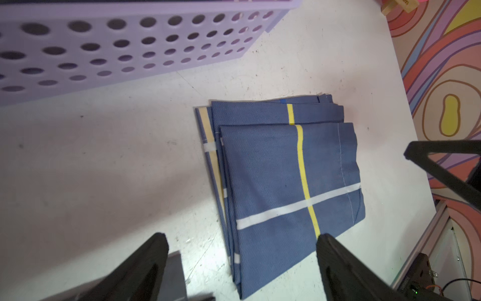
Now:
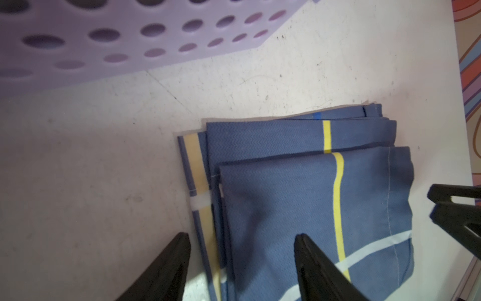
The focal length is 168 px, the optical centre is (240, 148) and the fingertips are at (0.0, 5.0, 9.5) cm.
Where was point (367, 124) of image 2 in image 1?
[320, 107]
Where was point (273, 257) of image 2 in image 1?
[257, 187]
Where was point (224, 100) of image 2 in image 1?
[221, 89]
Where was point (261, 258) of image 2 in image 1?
[249, 186]
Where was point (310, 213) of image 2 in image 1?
[281, 163]
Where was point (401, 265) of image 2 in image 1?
[354, 207]
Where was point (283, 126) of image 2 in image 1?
[260, 105]
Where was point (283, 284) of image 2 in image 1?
[265, 205]
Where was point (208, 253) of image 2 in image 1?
[216, 179]
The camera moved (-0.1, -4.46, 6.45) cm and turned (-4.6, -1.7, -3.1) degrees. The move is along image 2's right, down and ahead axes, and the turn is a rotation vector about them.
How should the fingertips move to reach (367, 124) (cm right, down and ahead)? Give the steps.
In image 1: (320, 107)
Lens distortion: small
With the camera's turn undone = (320, 107) rotated by (4.6, 1.7, 3.1) degrees = (331, 96)
Shift in x = 331 − 367 = -36 px
Pixels from centre = 331 − 240 = 91 px
Depth = (focal length × move right − pixels from centre × move ahead) ÷ shift = (168 × (-0.1) − 91 × 6.45) ÷ (-36) = (-16.8 − 586.95) ÷ (-36) = -603.75 ÷ (-36) = 16.8 cm
Right of the camera = (x − centre x) × depth ÷ focal length = (367 − 240) × 16.8 ÷ 168 = 12.7 cm
Down from the camera = (y − centre y) × depth ÷ focal length = (124 − 148) × 16.8 ÷ 168 = -2.4 cm
From the fingertips = (right, down, depth) − fingertips = (12.7, -2.4, 16.8) − (0.0, 5.0, 9.5) = (12.7, -7.4, 7.3) cm
Would closing now pinch that exact spot? no
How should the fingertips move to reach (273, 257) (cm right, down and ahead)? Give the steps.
In image 1: (257, 187)
Lens distortion: small
With the camera's turn undone = (257, 187) rotated by (4.6, 1.7, 3.1) degrees = (260, 174)
Shift in y = 174 − 257 = -83 px
Pixels from centre = 174 − 148 = 26 px
Depth = (focal length × move down − pixels from centre × move ahead) ÷ shift = (168 × (-4.46) − 26 × 6.45) ÷ (-83) = (-749.28 − 167.7) ÷ (-83) = -916.98 ÷ (-83) = 11.0 cm
Right of the camera ≈ 2.1 cm
Down from the camera ≈ 6.7 cm
From the fingertips = (right, down, depth) − fingertips = (2.1, 6.7, 11.0) − (0.0, 5.0, 9.5) = (2.1, 1.7, 1.5) cm
Would closing now pinch that exact spot? no
